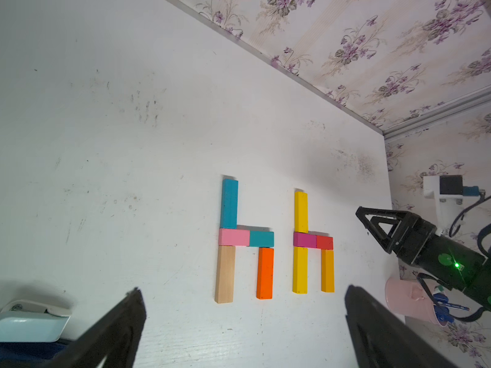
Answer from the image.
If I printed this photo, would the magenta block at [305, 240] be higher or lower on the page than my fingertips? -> higher
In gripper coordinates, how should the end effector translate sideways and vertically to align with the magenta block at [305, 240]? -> right by 13.1 centimeters and down by 24.0 centimeters
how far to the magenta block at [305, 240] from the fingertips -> 40.9 centimeters
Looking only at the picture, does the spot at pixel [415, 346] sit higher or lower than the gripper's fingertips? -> lower
